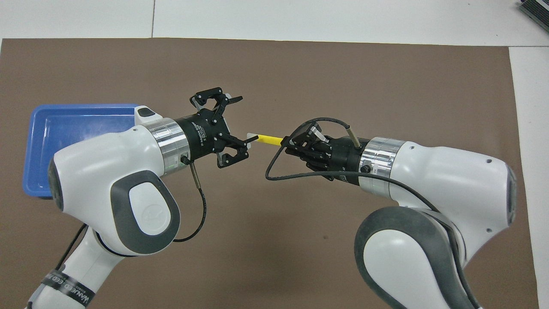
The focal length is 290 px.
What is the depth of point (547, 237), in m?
0.853
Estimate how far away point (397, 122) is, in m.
0.897
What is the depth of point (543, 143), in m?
0.893
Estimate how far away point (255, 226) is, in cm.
85.4
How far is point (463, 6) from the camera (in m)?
0.964
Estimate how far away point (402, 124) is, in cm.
89.7
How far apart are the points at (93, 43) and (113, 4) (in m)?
0.143
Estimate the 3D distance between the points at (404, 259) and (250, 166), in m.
0.622
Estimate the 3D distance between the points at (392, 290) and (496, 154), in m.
0.813
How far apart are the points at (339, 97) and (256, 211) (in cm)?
43.1
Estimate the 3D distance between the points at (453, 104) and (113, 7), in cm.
112.0
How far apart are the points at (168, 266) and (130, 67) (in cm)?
61.0
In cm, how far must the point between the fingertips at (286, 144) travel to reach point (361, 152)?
18.5
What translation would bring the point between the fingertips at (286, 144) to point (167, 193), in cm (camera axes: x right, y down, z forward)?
-17.5, 7.5, -17.0
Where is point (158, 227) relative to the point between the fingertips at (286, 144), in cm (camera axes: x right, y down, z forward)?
-17.9, 11.8, -18.8
